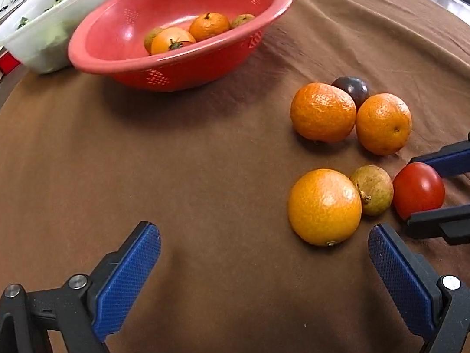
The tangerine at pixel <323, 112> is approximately 38 millimeters in width.
